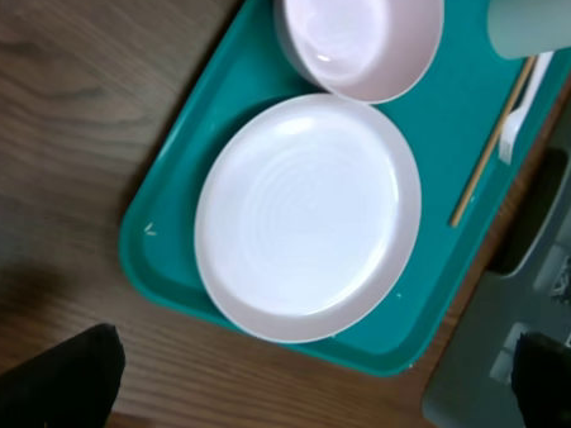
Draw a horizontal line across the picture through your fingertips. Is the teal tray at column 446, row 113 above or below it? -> In the picture, the teal tray at column 446, row 113 is above the fingertips.
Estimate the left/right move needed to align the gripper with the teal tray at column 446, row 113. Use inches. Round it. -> Around 4 inches to the right.
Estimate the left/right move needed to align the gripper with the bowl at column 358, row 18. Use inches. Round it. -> Around 1 inch to the right.
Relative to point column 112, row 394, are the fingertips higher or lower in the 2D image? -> In the 2D image, the fingertips appear higher than point column 112, row 394.
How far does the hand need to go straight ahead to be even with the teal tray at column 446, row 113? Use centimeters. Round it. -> Approximately 29 centimeters.
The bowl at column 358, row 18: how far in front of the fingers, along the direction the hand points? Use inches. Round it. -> Close to 10 inches.
